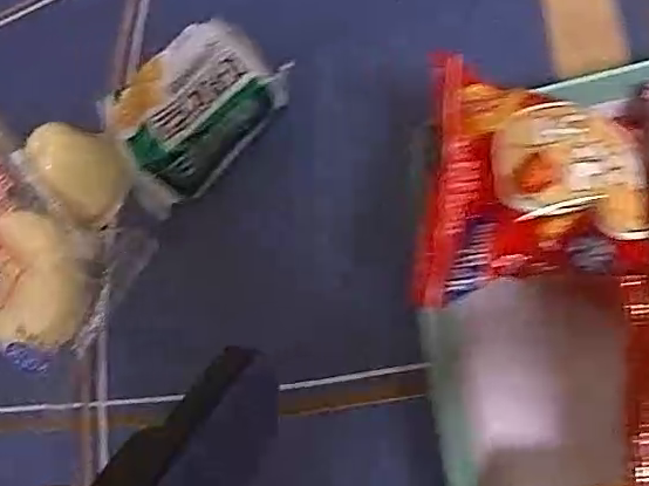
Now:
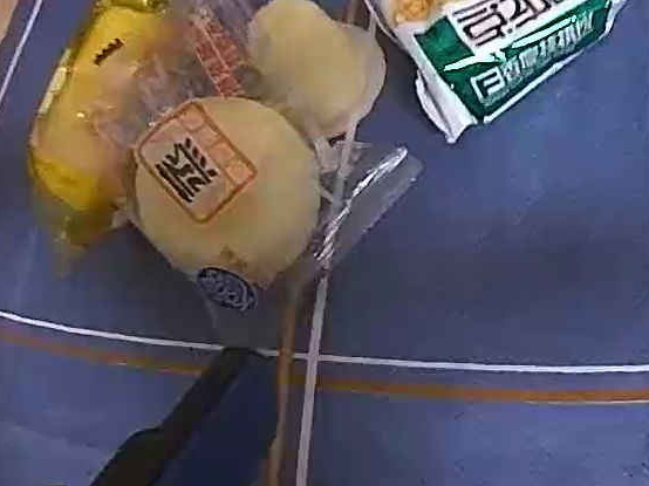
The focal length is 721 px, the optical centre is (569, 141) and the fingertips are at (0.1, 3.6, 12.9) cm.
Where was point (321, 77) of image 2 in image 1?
[78, 183]
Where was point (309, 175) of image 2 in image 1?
[73, 262]
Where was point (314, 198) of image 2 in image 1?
[79, 279]
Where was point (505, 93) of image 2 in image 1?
[201, 172]
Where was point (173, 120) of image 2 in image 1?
out of view
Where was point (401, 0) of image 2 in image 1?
[121, 111]
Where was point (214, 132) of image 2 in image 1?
out of view
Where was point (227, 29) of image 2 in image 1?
out of view
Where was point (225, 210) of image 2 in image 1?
[12, 297]
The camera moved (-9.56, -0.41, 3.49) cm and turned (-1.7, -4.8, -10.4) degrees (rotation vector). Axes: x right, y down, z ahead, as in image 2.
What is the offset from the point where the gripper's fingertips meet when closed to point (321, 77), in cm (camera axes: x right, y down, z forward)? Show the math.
In image 1: (78, 183)
Lens distortion: too large to triangulate
Depth by eye: about 22.1 cm
Right of the camera: about -7.9 cm
Down from the camera: about -2.0 cm
From the fingertips = (right, down, depth) - fingertips = (-7.9, -2.0, 22.1) - (0.1, 3.6, 12.9) = (-8.0, -5.6, 9.2) cm
Between the fingers? no
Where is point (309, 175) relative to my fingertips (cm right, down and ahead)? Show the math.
In image 1: (73, 262)
Lens distortion: too large to triangulate
Depth by eye: about 19.8 cm
Right of the camera: about -7.5 cm
Down from the camera: about 1.0 cm
From the fingertips = (right, down, depth) - fingertips = (-7.5, 1.0, 19.8) - (0.1, 3.6, 12.9) = (-7.6, -2.6, 6.9) cm
Between the fingers? no
